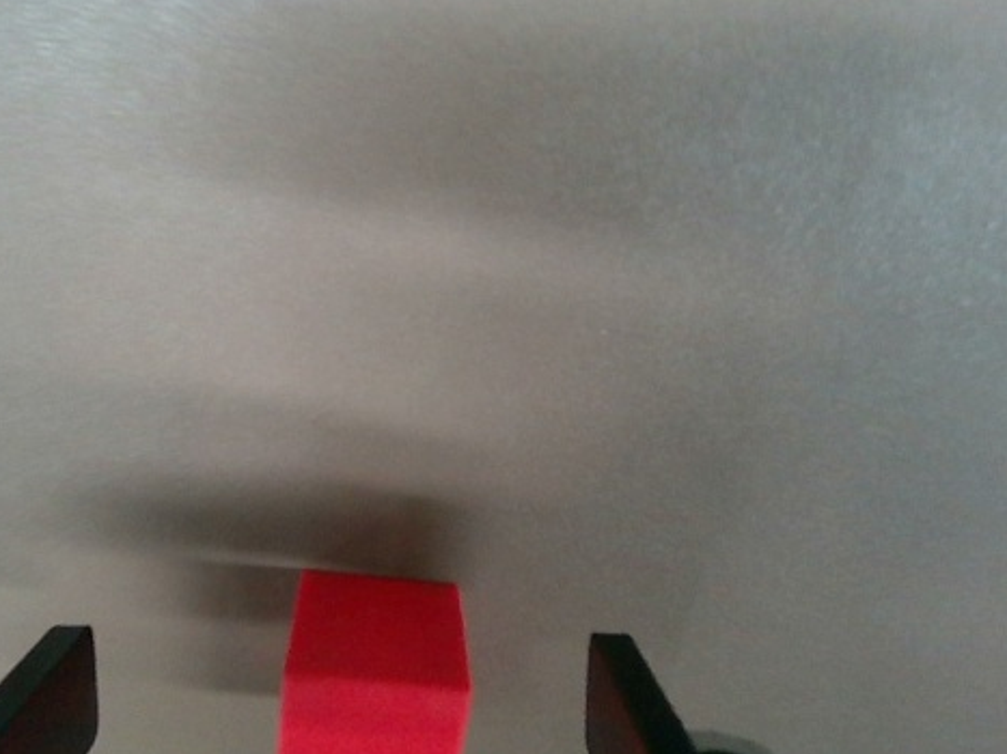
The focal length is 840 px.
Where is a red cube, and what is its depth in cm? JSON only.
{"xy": [378, 722], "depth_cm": 15.1}
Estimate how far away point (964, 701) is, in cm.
18.6
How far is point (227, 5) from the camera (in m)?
0.142
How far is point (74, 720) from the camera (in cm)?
14.2
